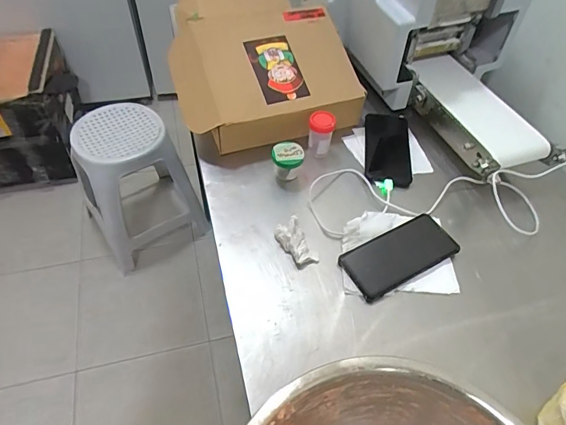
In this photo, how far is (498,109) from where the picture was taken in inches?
26.80

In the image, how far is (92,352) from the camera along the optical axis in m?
1.292

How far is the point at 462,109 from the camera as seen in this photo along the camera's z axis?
683mm

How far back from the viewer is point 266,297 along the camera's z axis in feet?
1.811

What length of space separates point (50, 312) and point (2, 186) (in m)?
0.548

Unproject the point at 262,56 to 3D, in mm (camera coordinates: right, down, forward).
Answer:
(-34, -253, 678)

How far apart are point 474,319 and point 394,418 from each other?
0.200 m

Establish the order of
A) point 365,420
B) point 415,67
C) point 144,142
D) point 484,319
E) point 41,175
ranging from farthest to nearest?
point 41,175 → point 144,142 → point 415,67 → point 484,319 → point 365,420

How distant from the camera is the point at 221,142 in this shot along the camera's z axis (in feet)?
2.219

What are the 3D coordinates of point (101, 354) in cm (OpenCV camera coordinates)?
(-55.4, 43.5, 128.4)

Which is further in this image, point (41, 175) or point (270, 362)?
point (41, 175)

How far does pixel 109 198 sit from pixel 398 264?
3.204ft

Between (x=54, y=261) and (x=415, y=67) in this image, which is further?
(x=54, y=261)

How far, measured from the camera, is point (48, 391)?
1.204m

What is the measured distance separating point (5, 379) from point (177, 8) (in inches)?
44.41

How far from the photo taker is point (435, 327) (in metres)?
0.552

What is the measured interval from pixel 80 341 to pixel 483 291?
47.75 inches

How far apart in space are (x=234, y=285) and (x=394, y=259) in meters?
0.225

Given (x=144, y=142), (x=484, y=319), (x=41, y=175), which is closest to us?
(x=484, y=319)

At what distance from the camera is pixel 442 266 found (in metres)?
0.584

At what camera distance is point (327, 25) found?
0.721 m

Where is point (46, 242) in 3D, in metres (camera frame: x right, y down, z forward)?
(-0.864, 0.110, 1.530)

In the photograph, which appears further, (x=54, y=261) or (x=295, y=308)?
(x=54, y=261)
